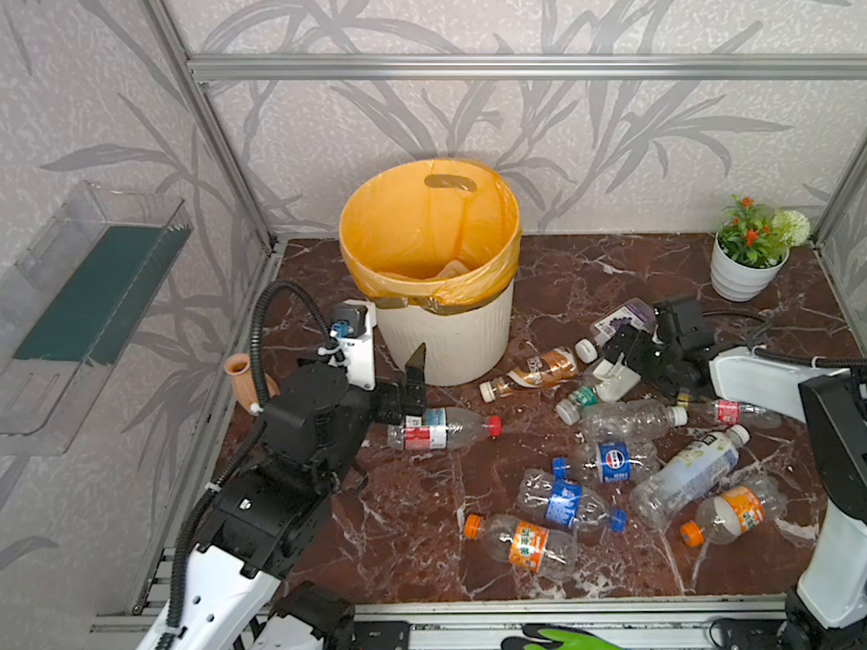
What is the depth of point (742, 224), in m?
1.018
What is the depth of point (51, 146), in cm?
71.3
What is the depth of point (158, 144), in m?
0.921
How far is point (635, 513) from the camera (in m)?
0.858
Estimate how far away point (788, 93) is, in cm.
103.1
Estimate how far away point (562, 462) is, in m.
0.873
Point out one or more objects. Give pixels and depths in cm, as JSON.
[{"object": "brown Nescafe coffee bottle", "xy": [556, 369], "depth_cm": 96.4}, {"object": "yellow plastic bin liner", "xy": [444, 235], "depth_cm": 103.0}, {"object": "Pepsi bottle blue cap", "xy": [610, 460], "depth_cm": 85.9}, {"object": "potted plant red flowers", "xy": [753, 241], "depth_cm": 101.3}, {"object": "orange Fanta bottle front", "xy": [523, 542], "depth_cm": 78.6}]
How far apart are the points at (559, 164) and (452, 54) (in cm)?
29.8
